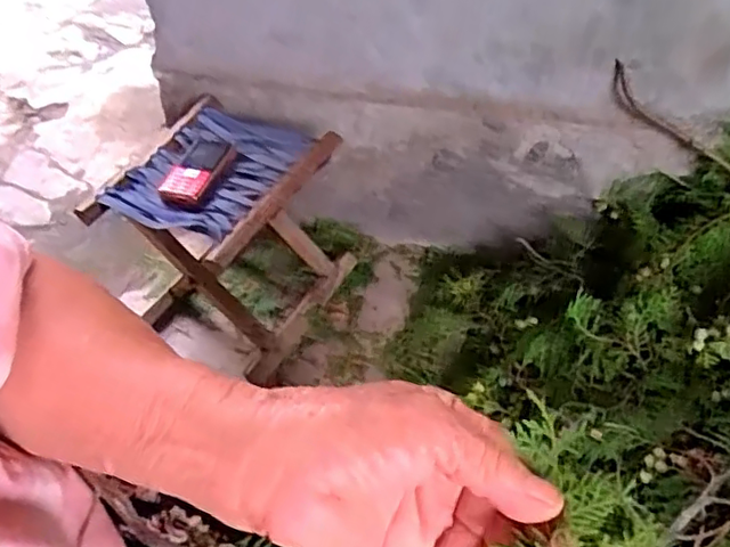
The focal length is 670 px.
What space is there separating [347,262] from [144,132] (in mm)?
534

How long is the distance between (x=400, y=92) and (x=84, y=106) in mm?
766

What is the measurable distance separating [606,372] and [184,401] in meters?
0.63

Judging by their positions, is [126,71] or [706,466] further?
[126,71]

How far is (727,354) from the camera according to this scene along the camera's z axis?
0.69 m

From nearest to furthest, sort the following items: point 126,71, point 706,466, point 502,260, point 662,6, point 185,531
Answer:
point 185,531 < point 706,466 < point 662,6 < point 502,260 < point 126,71

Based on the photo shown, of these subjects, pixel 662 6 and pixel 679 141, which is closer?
pixel 662 6

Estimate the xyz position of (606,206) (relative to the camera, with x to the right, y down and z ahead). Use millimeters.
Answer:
(335, -93, 930)

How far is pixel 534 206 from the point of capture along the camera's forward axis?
3.173 ft

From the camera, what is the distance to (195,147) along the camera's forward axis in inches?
34.46

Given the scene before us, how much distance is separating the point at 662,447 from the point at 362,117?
1.858 feet

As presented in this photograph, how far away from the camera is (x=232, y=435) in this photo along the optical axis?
0.26 meters

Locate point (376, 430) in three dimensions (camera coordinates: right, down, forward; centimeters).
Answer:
(0.4, 5.9, 25.1)

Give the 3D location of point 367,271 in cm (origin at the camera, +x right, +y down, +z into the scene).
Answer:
(0.4, -0.3, 104.7)

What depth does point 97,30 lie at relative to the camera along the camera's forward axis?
1550 millimetres

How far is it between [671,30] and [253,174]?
529 mm

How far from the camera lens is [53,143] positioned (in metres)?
1.28

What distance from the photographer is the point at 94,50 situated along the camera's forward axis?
4.969 feet

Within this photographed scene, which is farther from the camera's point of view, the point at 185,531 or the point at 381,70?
the point at 381,70

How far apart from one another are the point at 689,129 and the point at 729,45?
0.11 meters

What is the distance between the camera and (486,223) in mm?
1009

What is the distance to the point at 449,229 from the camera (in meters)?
1.04

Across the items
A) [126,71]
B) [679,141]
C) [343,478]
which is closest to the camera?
[343,478]
